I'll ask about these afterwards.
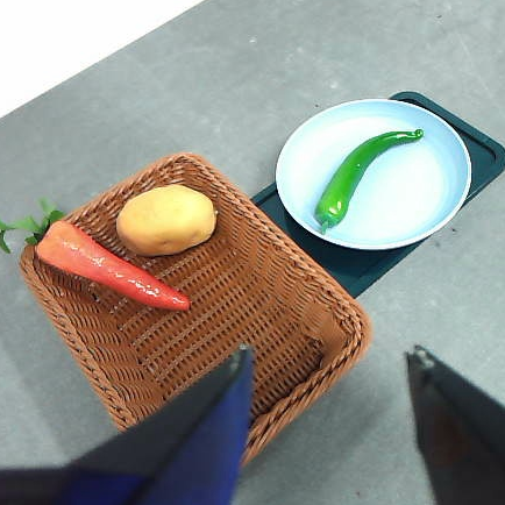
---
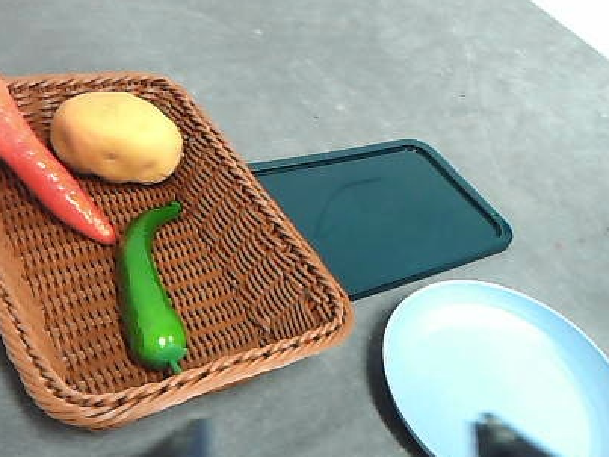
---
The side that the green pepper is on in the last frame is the left.
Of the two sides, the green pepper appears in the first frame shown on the right.
